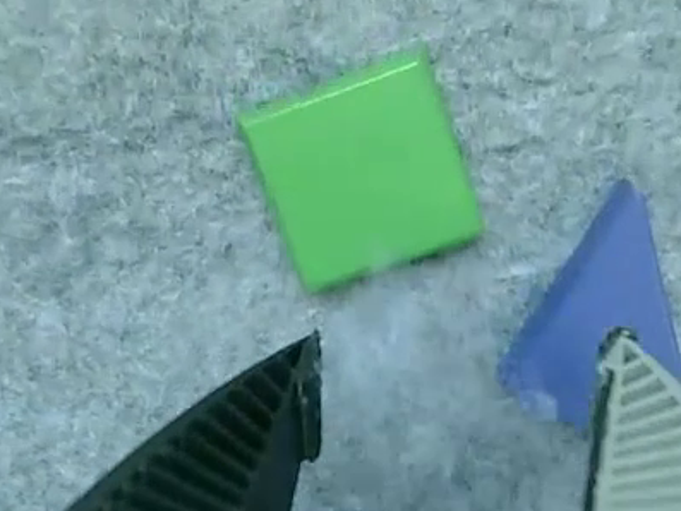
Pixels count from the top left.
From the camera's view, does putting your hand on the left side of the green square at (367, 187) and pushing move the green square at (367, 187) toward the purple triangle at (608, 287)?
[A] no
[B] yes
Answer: [B]
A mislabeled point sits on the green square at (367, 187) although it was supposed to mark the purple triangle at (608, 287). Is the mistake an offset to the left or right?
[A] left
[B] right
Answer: [A]
